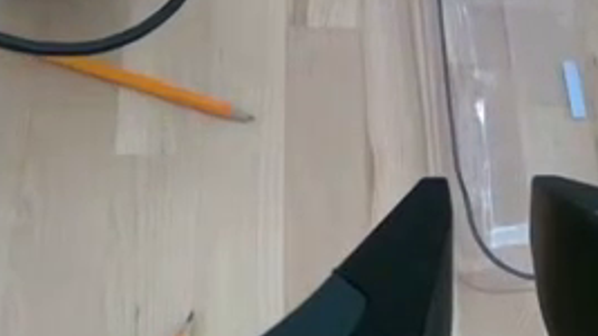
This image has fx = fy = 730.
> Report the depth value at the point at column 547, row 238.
98 millimetres
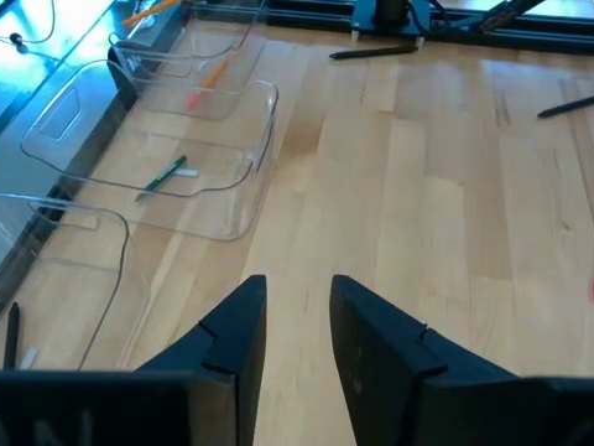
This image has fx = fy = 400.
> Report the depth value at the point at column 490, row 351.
394 millimetres
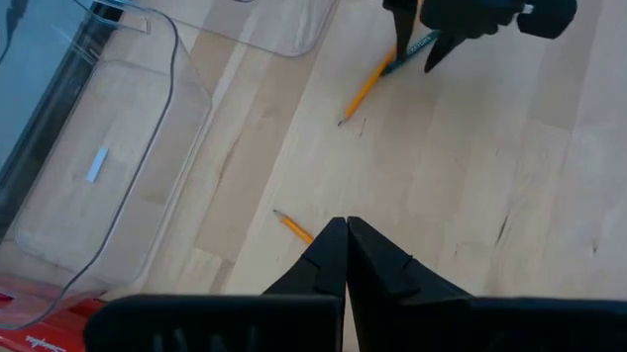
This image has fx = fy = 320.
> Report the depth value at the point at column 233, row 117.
351 millimetres
